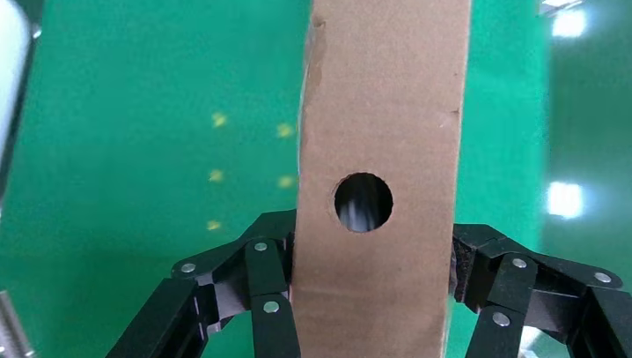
What's the length of the vector from the surface at (141,275) to the surface at (194,71)?
(a) 9.1 inches
(b) 17.3 inches
a

Give an estimate of the distance between the surface at (65,280) and the surface at (548,85).
(a) 106.4 inches
(b) 25.1 inches
(c) 51.6 inches
b

How much distance separates the camera from the surface at (548,85)?
(a) 20.5 inches
(b) 11.5 inches
a

Which sits further from the lens, the surface at (352,250) or the surface at (113,311)?
(a) the surface at (352,250)
(b) the surface at (113,311)
b

40 inches — is the surface at (194,71) closer than that to the camera?
(a) No
(b) Yes
b

